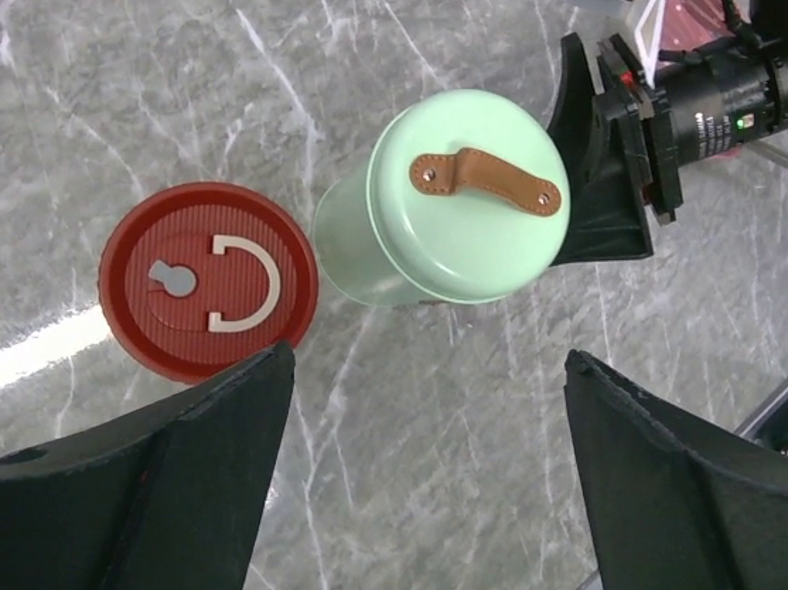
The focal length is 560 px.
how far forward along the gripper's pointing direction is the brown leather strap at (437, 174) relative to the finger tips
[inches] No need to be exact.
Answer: Depth-wise, along the approach, the brown leather strap lies in front of the fingers by 5 inches.
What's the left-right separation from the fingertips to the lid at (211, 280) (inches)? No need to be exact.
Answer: The TCP must translate sideways to align with the lid at (211, 280), by 5 inches to the left.
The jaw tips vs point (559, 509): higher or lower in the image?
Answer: The jaw tips are higher in the image.
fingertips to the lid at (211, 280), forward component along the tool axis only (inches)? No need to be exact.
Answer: Looking down the gripper's axis, the fingertips are behind the lid at (211, 280) by 5 inches.
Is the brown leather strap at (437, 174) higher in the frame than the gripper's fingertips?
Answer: Yes.
